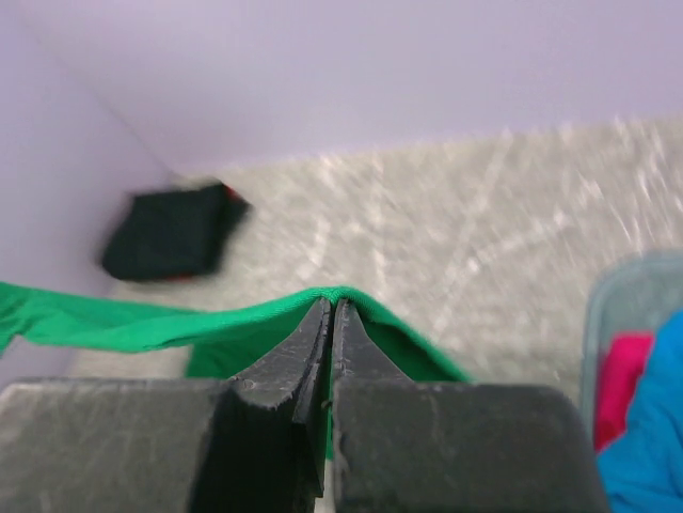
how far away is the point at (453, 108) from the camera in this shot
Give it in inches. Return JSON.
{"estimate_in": 28.2}
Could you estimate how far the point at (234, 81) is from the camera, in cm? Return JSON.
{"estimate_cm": 78.3}
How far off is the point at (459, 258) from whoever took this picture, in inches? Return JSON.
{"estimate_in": 24.5}
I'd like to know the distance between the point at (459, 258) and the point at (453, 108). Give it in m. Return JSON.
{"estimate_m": 0.273}
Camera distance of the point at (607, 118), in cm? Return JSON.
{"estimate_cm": 65.8}
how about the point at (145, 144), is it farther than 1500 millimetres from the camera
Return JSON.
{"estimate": false}
